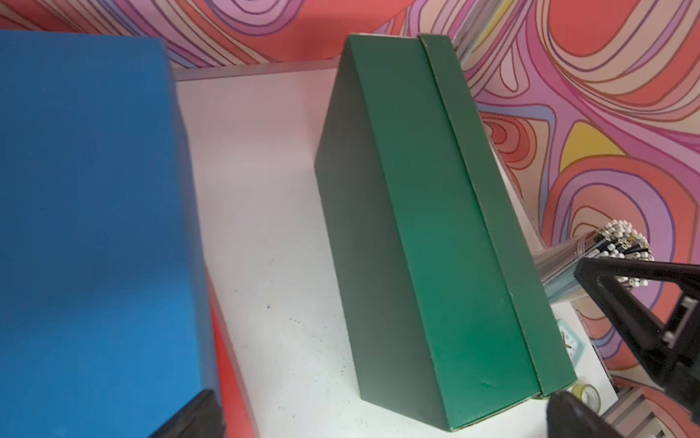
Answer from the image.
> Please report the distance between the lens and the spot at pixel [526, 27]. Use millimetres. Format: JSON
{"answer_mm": 599}
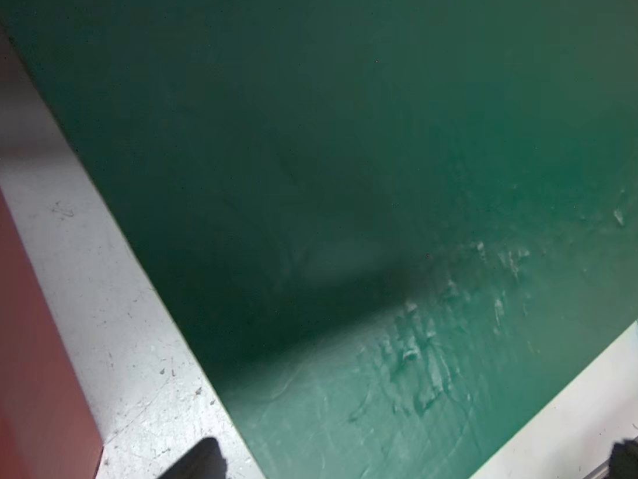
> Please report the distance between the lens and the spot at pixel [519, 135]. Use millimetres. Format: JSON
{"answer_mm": 127}
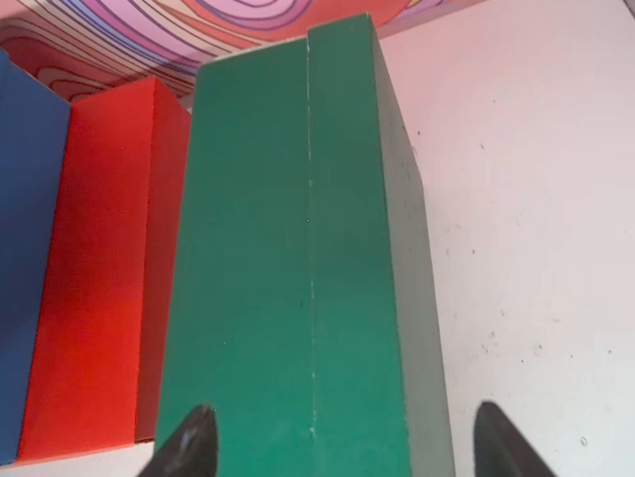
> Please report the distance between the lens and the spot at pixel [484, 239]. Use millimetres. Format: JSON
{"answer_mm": 436}
